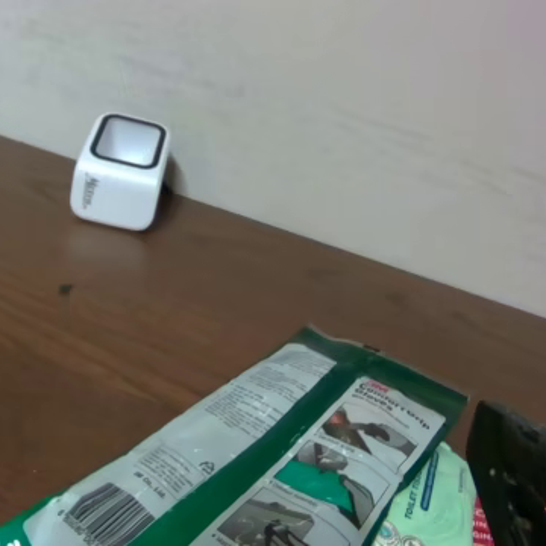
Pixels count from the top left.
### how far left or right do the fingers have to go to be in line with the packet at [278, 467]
Right by 3.6 centimetres

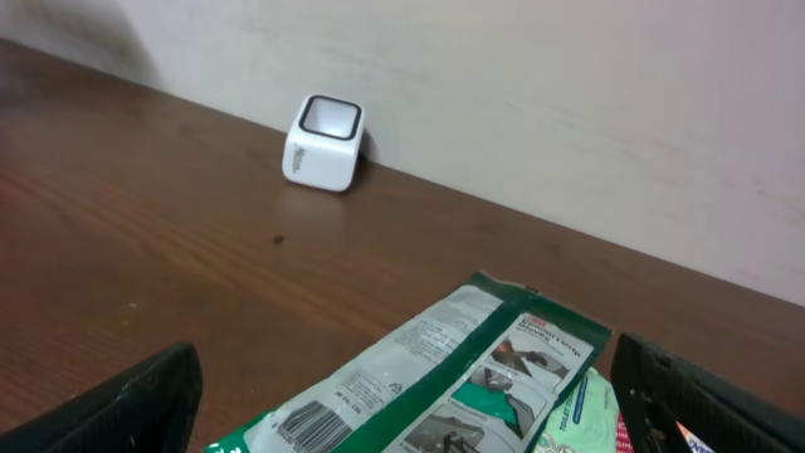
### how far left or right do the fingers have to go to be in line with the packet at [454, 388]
Right by 3.6 centimetres

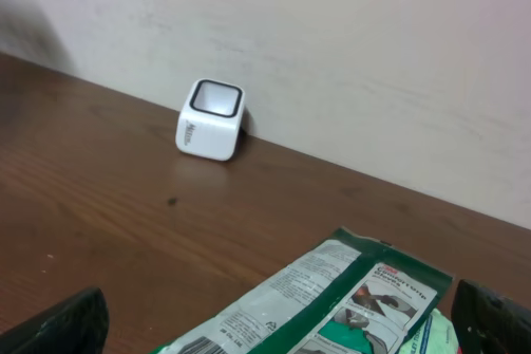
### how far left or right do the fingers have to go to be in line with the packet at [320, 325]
Right by 3.6 centimetres

